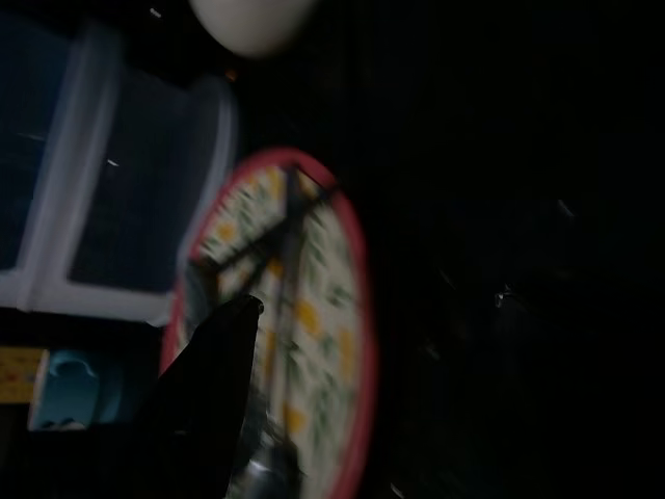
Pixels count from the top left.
**Question:** Can you tell how far the point at x=248, y=270 is from the camera? Answer in meters. Round it. Reply in plain English.
**Answer:** Around 0.24 m.

**Question:** How far does the camera sit from the pink-rimmed patterned plate located at x=323, y=271? Answer in meters. Round it. Reply in plain English.
**Answer:** Somewhere near 0.18 m.

**Question:** Tell me the distance between the camera and the point at x=321, y=378. Answer in meters. Round it. Reply in plain English.
**Answer:** Close to 0.17 m.

**Question:** How far off is the point at x=297, y=321 from whoever took this picture? Answer in meters. Round it. Reply in plain English.
**Answer:** Approximately 0.19 m.

**Question:** Please give distance of the point at x=383, y=97 from the pink-rimmed patterned plate located at x=323, y=271. Answer in meters. Round it. Reply in plain English.
**Answer:** Straight line: 0.08 m.

**Question:** Please give distance of the point at x=297, y=321 from the point at x=336, y=362. Answer in meters. Round it. Reply in plain English.
**Answer:** The distance is about 0.03 m.

**Question:** If I'm looking through this camera, how far away is the point at x=501, y=339? Answer in meters. Round it. Reply in plain English.
**Answer:** Its depth is about 0.12 m.

